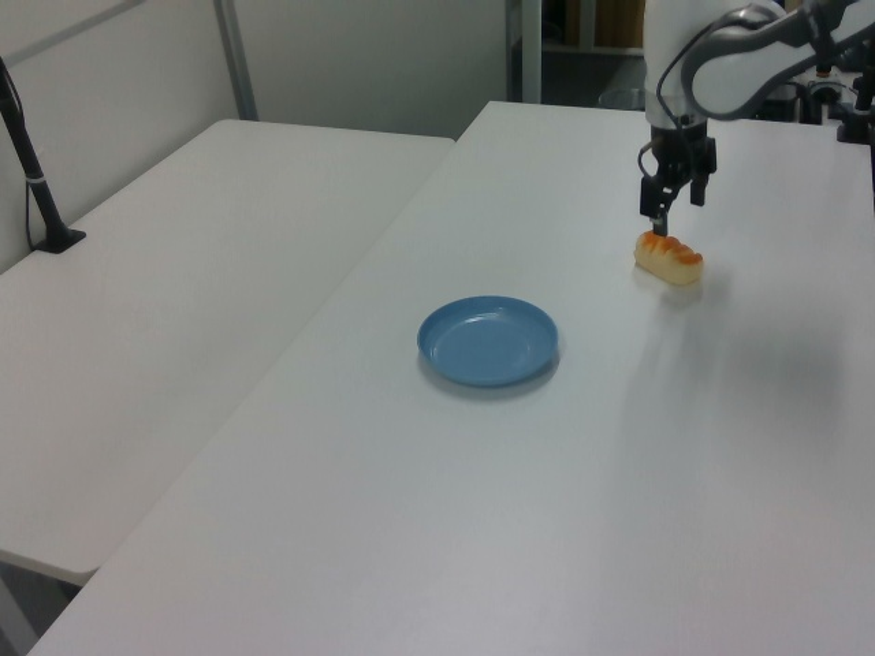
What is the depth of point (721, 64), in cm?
94.1
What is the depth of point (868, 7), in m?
0.855
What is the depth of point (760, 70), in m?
0.928
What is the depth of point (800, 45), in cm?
89.9
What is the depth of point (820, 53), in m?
0.898
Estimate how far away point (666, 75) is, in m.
1.071
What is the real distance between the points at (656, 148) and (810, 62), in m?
0.270
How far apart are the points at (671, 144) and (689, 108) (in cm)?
5.8
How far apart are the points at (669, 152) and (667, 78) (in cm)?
10.9
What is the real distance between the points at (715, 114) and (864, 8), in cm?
18.4
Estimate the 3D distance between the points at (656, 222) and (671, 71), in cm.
22.5
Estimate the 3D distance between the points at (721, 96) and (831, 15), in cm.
13.6
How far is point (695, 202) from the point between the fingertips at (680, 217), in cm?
4.3
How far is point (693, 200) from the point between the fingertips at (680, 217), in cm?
4.3
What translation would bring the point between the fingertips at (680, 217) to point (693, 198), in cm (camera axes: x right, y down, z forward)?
2.6, -3.1, 1.7
